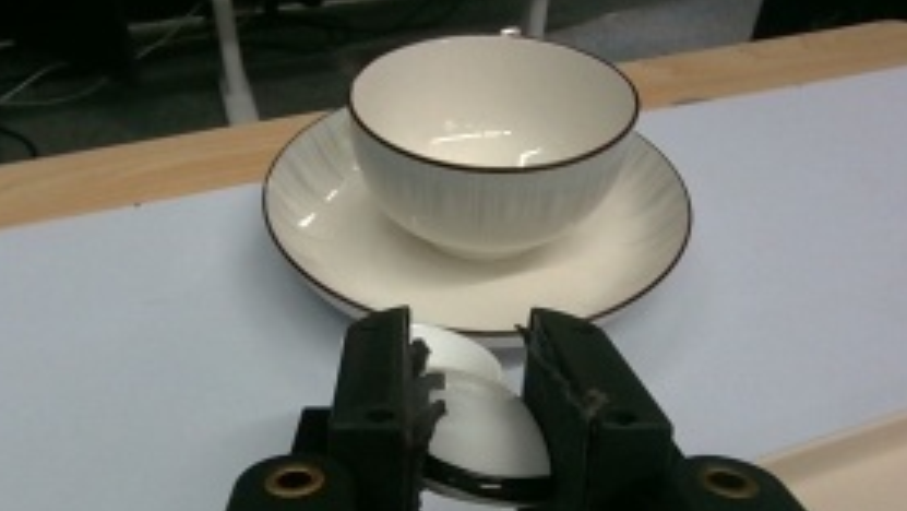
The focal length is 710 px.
Query: Can you tell whether the cream bowl at x=492, y=116 is broader than 150 mm?
Result: No.
Query: The cream bowl at x=492, y=116 is how far from the camera? Tell me briefly.
Result: I'd estimate 326 mm.
